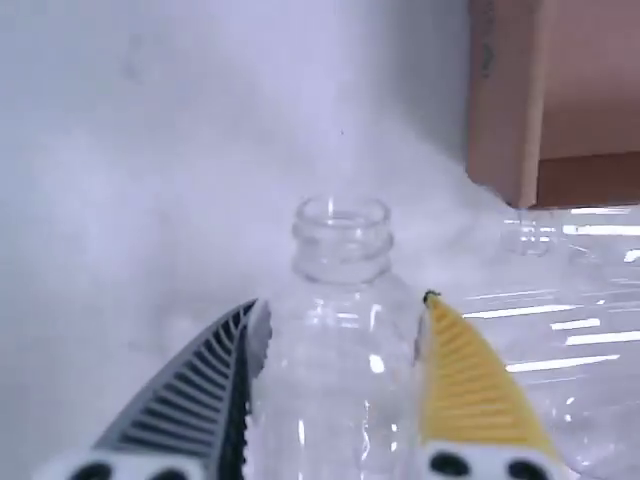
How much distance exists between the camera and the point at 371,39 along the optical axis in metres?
0.168

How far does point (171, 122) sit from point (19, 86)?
0.058 metres

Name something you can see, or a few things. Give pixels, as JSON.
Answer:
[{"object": "clear bottle", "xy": [341, 331]}]

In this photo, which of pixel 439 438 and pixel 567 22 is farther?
pixel 567 22

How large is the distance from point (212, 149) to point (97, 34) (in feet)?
0.187

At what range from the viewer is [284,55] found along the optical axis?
16.9 cm

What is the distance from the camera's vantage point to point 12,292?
0.651 feet

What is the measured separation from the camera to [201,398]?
0.091m

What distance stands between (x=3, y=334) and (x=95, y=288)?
0.051 m

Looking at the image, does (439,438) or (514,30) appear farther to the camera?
(514,30)

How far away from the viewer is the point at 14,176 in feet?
0.599

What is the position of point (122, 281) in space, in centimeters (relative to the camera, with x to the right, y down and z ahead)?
(-8.7, 1.8, 19.8)

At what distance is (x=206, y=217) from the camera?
0.189m

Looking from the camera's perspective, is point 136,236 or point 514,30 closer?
point 514,30

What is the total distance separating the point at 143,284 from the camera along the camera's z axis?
0.650 ft

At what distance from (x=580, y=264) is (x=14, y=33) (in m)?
0.243

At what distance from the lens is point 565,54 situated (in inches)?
6.64

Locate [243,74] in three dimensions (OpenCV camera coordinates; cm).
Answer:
(-2.9, -6.3, 17.1)
